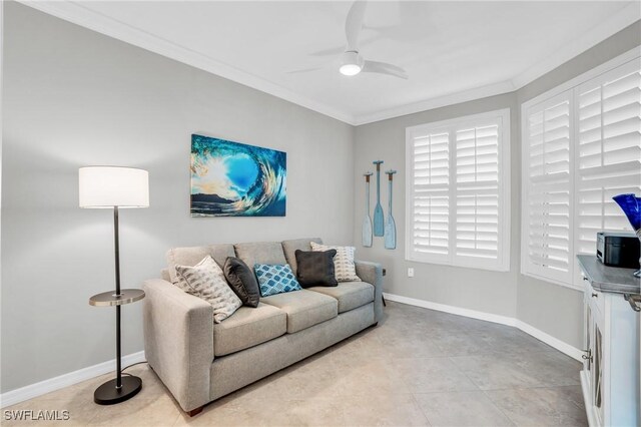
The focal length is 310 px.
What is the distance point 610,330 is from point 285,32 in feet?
9.06

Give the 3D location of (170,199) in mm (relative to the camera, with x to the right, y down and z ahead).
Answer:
(-1338, -121, 2781)

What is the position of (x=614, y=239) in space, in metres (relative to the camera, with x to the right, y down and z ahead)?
(1.69, 0.15, 1.79)

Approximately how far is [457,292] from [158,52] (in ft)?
13.3

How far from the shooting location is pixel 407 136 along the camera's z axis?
4293 millimetres

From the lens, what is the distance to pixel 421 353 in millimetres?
2793

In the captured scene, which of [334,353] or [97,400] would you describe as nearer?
[97,400]

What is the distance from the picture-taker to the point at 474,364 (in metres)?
2.59

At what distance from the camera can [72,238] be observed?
2268 mm

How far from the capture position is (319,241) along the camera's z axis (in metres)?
3.84

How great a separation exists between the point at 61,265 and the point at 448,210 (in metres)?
3.86

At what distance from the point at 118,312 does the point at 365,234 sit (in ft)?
10.7

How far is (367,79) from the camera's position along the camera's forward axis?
344 centimetres

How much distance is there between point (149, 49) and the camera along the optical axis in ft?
8.62

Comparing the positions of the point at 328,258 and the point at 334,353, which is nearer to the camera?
the point at 334,353

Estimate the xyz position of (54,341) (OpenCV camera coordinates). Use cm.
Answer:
(-187, 90, 219)

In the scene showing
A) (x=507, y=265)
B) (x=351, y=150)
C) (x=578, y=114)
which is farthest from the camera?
(x=351, y=150)

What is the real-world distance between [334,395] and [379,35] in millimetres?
2778

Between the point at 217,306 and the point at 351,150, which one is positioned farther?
the point at 351,150

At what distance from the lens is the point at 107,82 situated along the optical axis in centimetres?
242

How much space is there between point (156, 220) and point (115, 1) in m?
1.62

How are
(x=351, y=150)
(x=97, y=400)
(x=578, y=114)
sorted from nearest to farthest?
(x=97, y=400), (x=578, y=114), (x=351, y=150)

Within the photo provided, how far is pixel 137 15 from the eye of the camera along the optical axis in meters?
2.33
